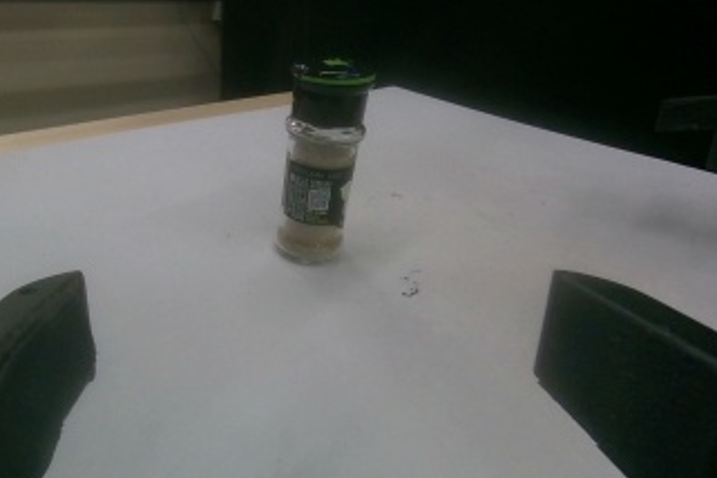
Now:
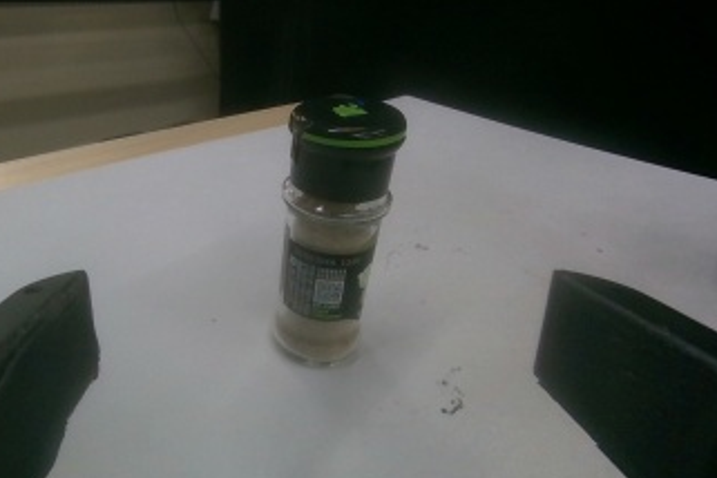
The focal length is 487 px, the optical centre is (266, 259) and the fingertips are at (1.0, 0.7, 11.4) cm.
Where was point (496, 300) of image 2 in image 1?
[453, 231]
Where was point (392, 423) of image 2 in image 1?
[364, 299]
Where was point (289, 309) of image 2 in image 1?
[288, 217]
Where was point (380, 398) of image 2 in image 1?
[356, 285]
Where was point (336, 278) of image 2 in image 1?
[324, 188]
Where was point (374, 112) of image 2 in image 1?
[355, 67]
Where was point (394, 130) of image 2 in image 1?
[366, 74]
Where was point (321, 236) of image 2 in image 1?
[313, 155]
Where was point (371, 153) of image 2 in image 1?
[350, 90]
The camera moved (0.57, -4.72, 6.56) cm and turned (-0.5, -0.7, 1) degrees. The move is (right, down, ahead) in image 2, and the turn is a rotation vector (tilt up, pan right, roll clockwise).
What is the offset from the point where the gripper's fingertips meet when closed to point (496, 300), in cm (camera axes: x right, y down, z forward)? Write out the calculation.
Match in image 1: (453, 231)
Lens distortion: small
With the camera's turn undone = (453, 231) rotated by (0.5, 0.7, -1) degrees = (459, 223)
Parallax in y = 223 - 300 = -77 px
Pixels from centre = 223 - 259 = -36 px
Depth = (focal length * move down - pixels from centre * move ahead) / parallax = (487 * (-4.72) - (-36) * 6.56) / (-77) = (-2298.64 - (-236.16)) / (-77) = -2062.48 / (-77) = 26.8 cm
Right of the camera = (x - centre x) * depth / focal length = (496 - 266) * 26.8 / 487 = 12.7 cm
Down from the camera = (y - centre y) * depth / focal length = (300 - 259) * 26.8 / 487 = 2.3 cm
Offset = (right, down, depth) - fingertips = (12.7, 2.3, 26.8) - (1.0, 0.7, 11.4) = (11.7, 1.6, 15.4) cm
Would the fingertips close on that exact spot? no
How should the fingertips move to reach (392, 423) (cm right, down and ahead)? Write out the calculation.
Match in image 1: (364, 299)
Lens distortion: small
With the camera's turn undone = (364, 299) rotated by (0.5, 0.7, -1) degrees = (371, 293)
Parallax in y = 293 - 423 = -130 px
Pixels from centre = 293 - 259 = 34 px
Depth = (focal length * move down - pixels from centre * move ahead) / parallax = (487 * (-4.72) - 34 * 6.56) / (-130) = (-2298.64 - 223.04) / (-130) = -2521.68 / (-130) = 19.4 cm
Right of the camera = (x - centre x) * depth / focal length = (392 - 266) * 19.4 / 487 = 5.0 cm
Down from the camera = (y - centre y) * depth / focal length = (423 - 259) * 19.4 / 487 = 6.5 cm
Offset = (right, down, depth) - fingertips = (5.0, 6.5, 19.4) - (1.0, 0.7, 11.4) = (4.0, 5.8, 8.0) cm
Would the fingertips close on that exact spot? no
